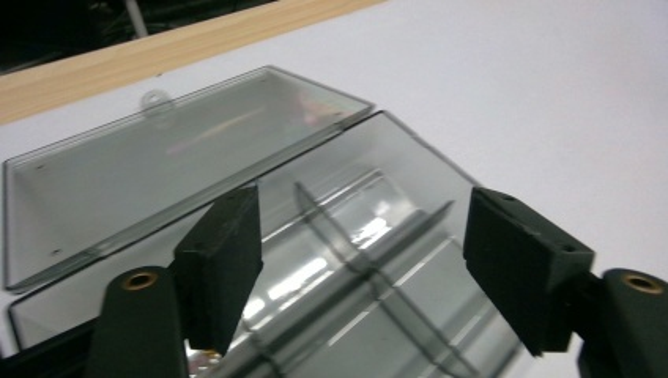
Quick one: how much further out is pixel (348,95) than pixel (63,276) in cm? Format: JSON
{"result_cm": 14.4}
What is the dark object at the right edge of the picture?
A black gripper finger
whether pixel (419,233) is farther from the viewer than pixel (440,38)
Format: JSON
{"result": false}
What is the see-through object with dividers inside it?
An open plastic compartment box
Please report the distance between the lens and the white table seen at (538,95). Report lengths in cm. Format: JSON
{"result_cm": 29.9}
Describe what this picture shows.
Two black gripper fingers are held over an open, clear plastic box with compartments on a white surface.
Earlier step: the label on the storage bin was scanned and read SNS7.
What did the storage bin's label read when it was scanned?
The storage bin's label read SNS7.
What's the distance between the white table seen at (538,95) and pixel (63,276) in cm? Format: JSON
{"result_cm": 34.9}
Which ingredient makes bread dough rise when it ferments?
Yeast
